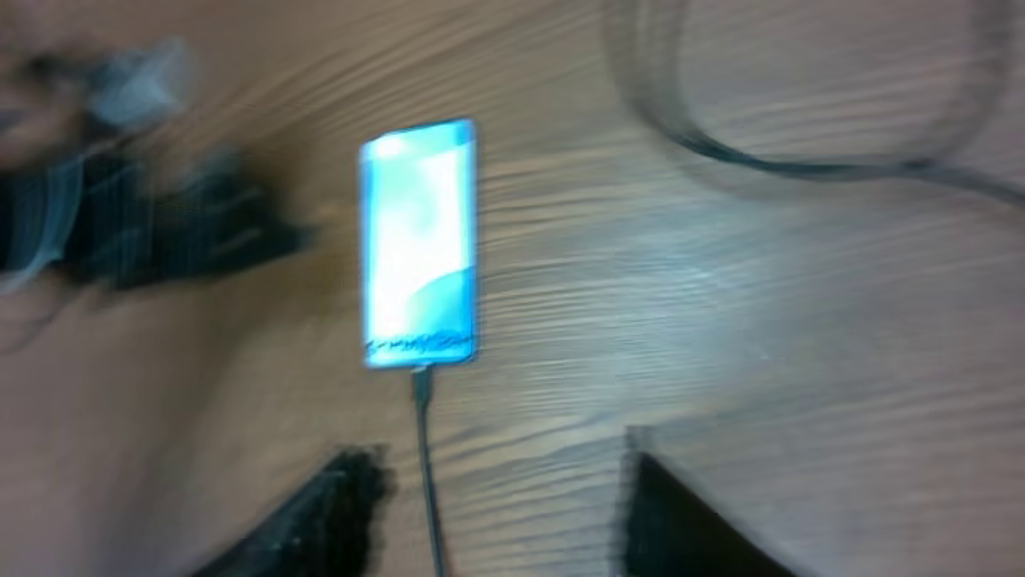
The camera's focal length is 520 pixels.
From the image, estimate how long the phone at pixel (418,161) really is. Answer: Estimated 16.0 cm.
